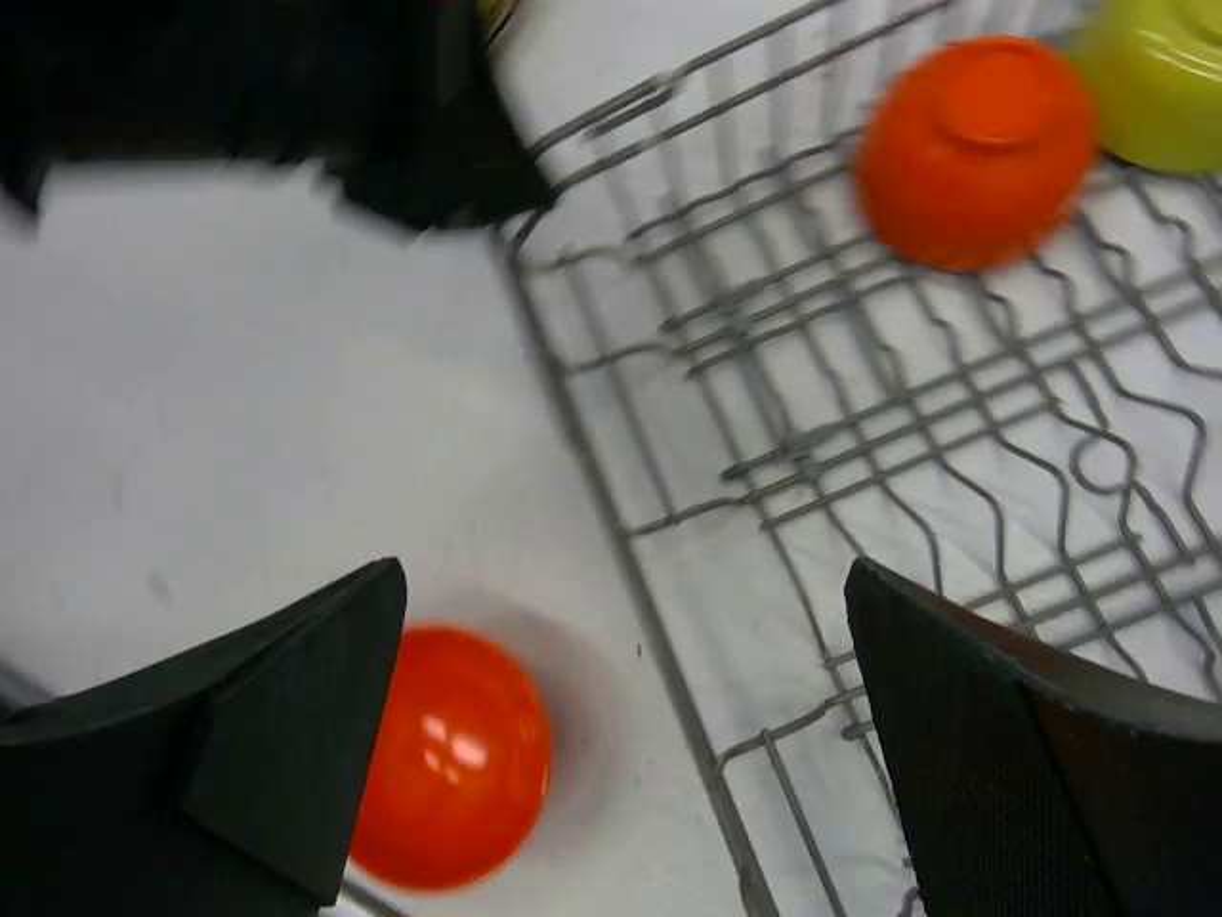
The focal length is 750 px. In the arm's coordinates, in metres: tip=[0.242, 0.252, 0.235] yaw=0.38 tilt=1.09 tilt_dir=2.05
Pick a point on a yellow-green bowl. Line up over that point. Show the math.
Yellow-green bowl: at (1165, 77)
Where the gripper would land: (707, 600)
Error right in the image: about 0.205 m
Error up in the image: about 0.219 m
Image right, in the arm's axes = (cos(yaw), sin(yaw)) = (cos(0.38), sin(0.38)) = (0.929, 0.371)
Image up, in the arm's axes = (-sin(yaw), cos(yaw)) = (-0.371, 0.929)
Move = error right * image right + error up * image up = 0.205 * (0.929, 0.371) + 0.219 * (-0.371, 0.929) = (0.109, 0.280) m
New position = tip + move = (0.242, 0.252) + (0.109, 0.280) = (0.351, 0.532) m
Distance to move = sqrt(0.109^2 + 0.280^2) = 0.300 m
Lined up before the move (within 0.02 m)? 0.300 >= 0.02, so no
